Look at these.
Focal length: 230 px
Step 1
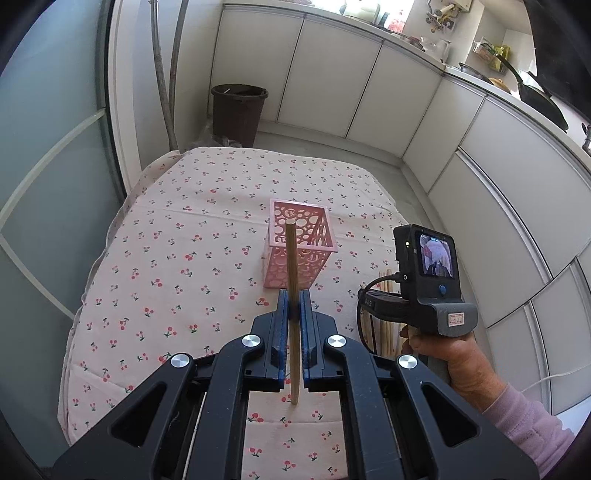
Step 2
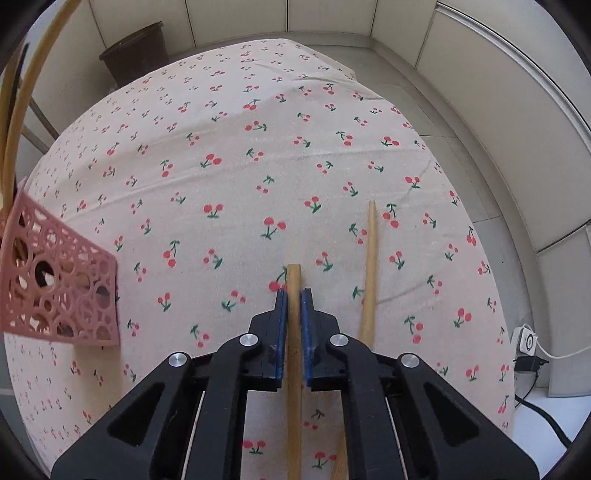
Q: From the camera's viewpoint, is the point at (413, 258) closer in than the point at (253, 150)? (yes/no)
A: Yes
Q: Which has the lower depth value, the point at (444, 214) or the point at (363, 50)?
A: The point at (444, 214)
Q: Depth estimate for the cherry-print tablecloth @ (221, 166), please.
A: 159 mm
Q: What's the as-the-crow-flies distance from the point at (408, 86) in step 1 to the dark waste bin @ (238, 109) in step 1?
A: 899 mm
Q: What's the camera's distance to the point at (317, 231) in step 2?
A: 142 mm
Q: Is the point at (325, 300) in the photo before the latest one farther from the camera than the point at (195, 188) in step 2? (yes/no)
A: Yes
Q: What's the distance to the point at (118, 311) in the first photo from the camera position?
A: 226 mm
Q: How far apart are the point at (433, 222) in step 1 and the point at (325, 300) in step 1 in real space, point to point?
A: 962 mm
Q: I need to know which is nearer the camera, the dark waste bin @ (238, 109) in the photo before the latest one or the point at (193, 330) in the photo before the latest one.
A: The point at (193, 330) in the photo before the latest one
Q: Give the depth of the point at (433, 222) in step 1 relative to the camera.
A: 1004 mm
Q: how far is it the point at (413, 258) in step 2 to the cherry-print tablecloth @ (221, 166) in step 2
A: 151 mm
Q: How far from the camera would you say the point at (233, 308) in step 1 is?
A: 282 mm
